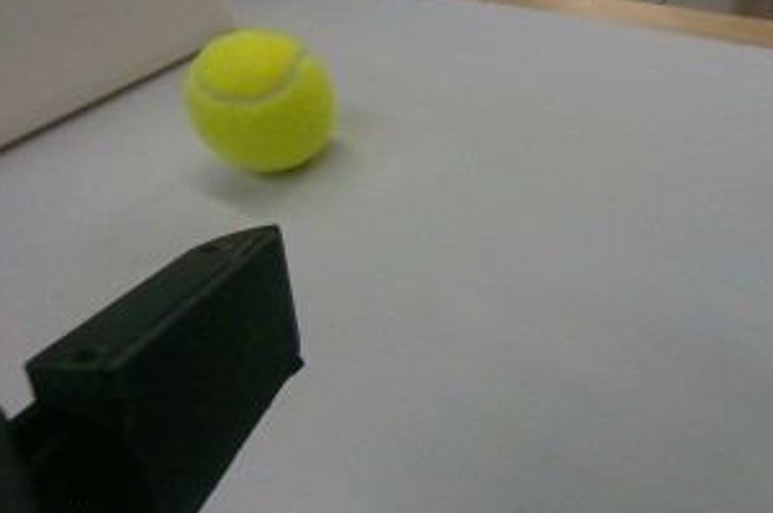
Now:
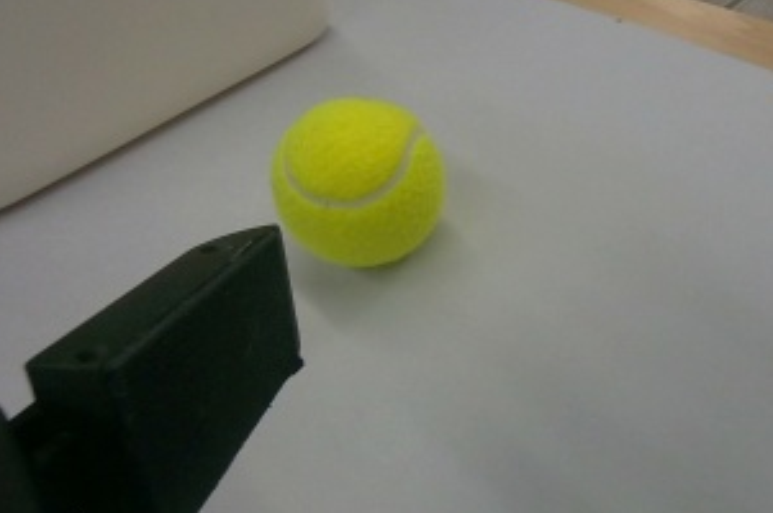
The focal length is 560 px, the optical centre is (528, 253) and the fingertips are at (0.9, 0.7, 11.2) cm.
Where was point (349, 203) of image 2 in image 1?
[251, 100]
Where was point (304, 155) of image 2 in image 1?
[211, 67]
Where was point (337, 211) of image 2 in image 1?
[242, 107]
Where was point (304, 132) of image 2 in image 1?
[210, 51]
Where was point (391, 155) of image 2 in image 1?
[283, 63]
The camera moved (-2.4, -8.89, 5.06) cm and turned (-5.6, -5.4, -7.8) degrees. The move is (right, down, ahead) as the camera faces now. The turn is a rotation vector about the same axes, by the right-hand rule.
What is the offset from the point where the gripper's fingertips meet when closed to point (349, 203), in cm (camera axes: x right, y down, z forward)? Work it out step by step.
Same point in image 1: (251, 100)
Lens distortion: small
Without the rotation = (251, 100) rotated by (5.6, 5.4, 7.8) degrees = (332, 14)
Shift in y = 14 - 203 = -189 px
Pixels from centre = 14 - 253 = -239 px
Depth = (focal length × move down - pixels from centre × move ahead) / shift = (560 × (-8.89) - (-239) × 5.06) / (-189) = (-4978.4 - (-1209.34)) / (-189) = -3769.06 / (-189) = 19.9 cm
Right of the camera = (x - centre x) × depth / focal length = (349 - 528) × 19.9 / 560 = -6.4 cm
Down from the camera = (y - centre y) × depth / focal length = (203 - 253) × 19.9 / 560 = -1.8 cm
Offset = (right, down, depth) - fingertips = (-6.4, -1.8, 19.9) - (0.9, 0.7, 11.2) = (-7.3, -2.5, 8.7) cm
Would the fingertips close on that exact spot? no
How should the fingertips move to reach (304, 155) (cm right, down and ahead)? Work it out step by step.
Same point in image 1: (211, 67)
Lens distortion: small
Without the rotation = (211, 67) rotated by (5.6, 5.4, 7.8) degrees = (297, -24)
Shift in y = -24 - 155 = -179 px
Pixels from centre = -24 - 253 = -277 px
Depth = (focal length × move down - pixels from centre × move ahead) / shift = (560 × (-8.89) - (-277) × 5.06) / (-179) = (-4978.4 - (-1401.62)) / (-179) = -3576.78 / (-179) = 20.0 cm
Right of the camera = (x - centre x) × depth / focal length = (304 - 528) × 20.0 / 560 = -8.0 cm
Down from the camera = (y - centre y) × depth / focal length = (155 - 253) × 20.0 / 560 = -3.5 cm
Offset = (right, down, depth) - fingertips = (-8.0, -3.5, 20.0) - (0.9, 0.7, 11.2) = (-8.9, -4.2, 8.8) cm
Would the fingertips close on that exact spot? no
